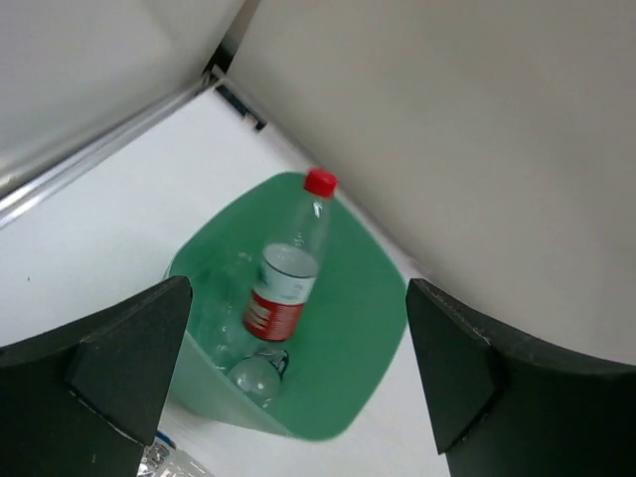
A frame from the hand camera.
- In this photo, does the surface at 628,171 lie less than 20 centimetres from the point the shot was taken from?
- no
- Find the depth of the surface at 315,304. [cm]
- That's 50.8 centimetres.
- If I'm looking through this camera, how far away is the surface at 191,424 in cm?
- Roughly 49.2 centimetres.
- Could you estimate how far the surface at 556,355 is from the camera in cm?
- 7.5 centimetres or so.
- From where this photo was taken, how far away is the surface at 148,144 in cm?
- Close to 60.5 centimetres.
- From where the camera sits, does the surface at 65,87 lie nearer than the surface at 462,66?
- yes
